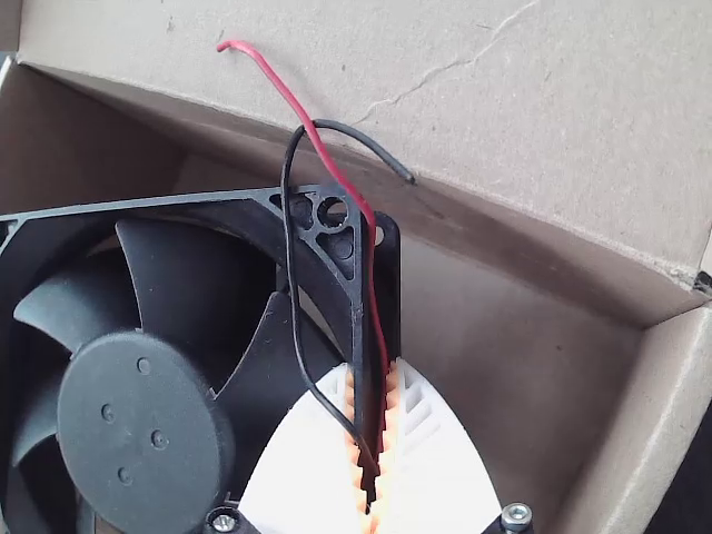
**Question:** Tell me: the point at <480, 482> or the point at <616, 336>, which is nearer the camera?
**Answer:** point at <480, 482>

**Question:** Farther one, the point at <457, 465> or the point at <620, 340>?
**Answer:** point at <620, 340>

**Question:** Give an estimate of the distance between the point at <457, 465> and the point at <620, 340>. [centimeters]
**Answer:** 7.1

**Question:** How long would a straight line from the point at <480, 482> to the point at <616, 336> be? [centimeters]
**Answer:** 7.2

